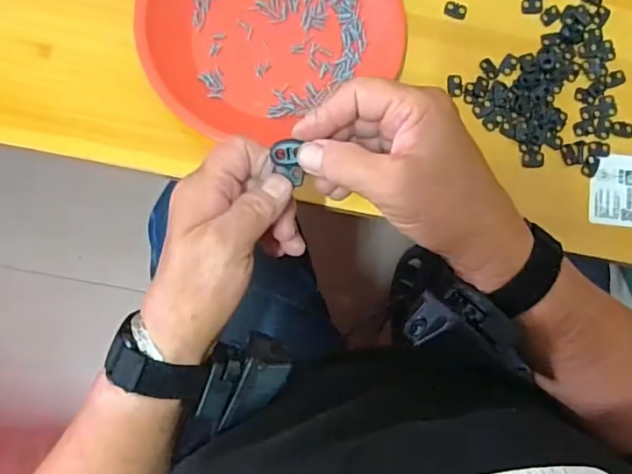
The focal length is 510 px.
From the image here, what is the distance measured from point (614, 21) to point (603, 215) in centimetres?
16.6

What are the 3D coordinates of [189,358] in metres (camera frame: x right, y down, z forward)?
(-0.069, 0.067, 0.276)

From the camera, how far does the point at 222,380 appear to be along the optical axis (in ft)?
0.916

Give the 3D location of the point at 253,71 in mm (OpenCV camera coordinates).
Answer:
(-48, -129, 403)

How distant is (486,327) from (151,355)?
0.178 meters

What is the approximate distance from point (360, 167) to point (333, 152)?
0.020 metres

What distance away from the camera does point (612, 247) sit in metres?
0.396

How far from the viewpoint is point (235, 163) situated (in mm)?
279

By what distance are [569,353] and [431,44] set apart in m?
0.267

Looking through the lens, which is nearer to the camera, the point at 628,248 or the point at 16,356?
the point at 628,248

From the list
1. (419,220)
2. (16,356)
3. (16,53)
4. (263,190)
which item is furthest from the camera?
(16,356)

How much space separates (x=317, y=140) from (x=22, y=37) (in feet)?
0.865

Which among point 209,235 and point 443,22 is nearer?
point 209,235

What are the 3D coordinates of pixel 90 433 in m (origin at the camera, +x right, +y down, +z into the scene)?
(-0.121, 0.105, 0.272)

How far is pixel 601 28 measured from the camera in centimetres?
42.2

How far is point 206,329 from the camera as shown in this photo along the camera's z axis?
0.887 feet

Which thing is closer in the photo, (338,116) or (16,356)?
(338,116)

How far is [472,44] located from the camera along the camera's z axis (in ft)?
1.362

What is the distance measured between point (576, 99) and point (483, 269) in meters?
0.237

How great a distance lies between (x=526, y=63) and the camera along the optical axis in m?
0.411

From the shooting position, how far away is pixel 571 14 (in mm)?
421

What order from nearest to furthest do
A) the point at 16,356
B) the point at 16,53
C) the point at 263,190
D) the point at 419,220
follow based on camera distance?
1. the point at 419,220
2. the point at 263,190
3. the point at 16,53
4. the point at 16,356

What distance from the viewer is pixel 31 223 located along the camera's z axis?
34.87 inches
